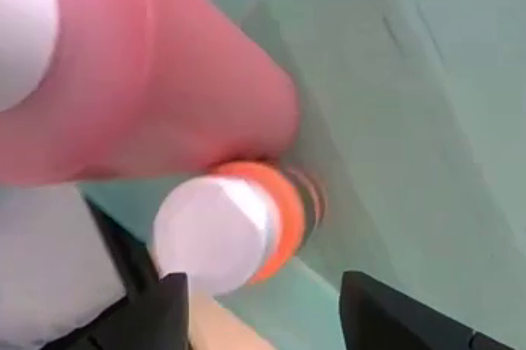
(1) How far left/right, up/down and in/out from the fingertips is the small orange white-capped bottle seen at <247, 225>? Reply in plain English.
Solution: The move is 0.6 centimetres to the left, 1.6 centimetres up and 0.5 centimetres forward.
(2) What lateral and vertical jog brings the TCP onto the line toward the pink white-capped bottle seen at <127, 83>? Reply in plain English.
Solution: Move the gripper 2.6 centimetres to the left and 4.8 centimetres up.
